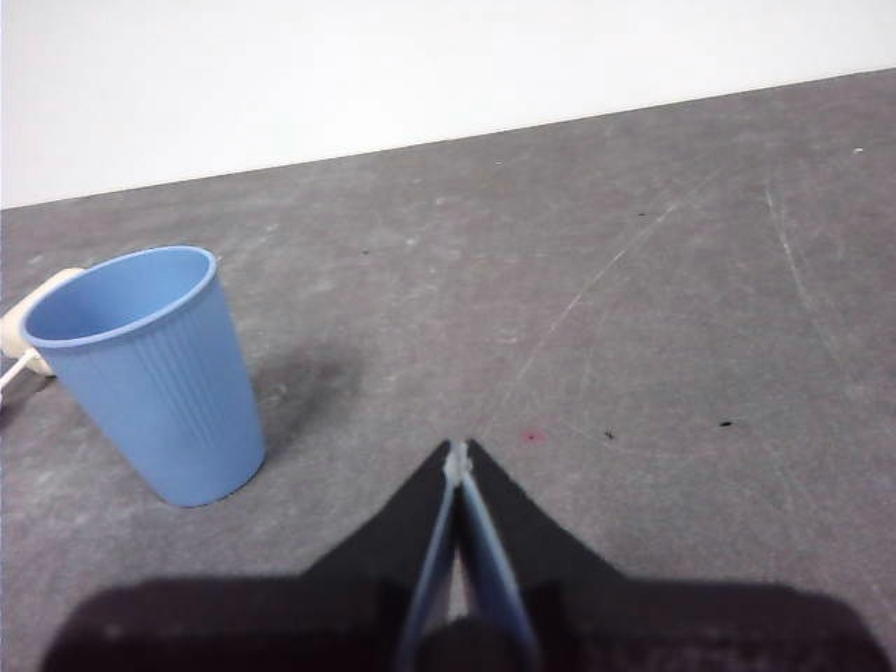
Please estimate the real-world length of the cup, taking its longest visible dimension. Answer in centimeters.
11.7
Tell me the distance from the viewpoint to the cup. Answer in centimeters.
24.2
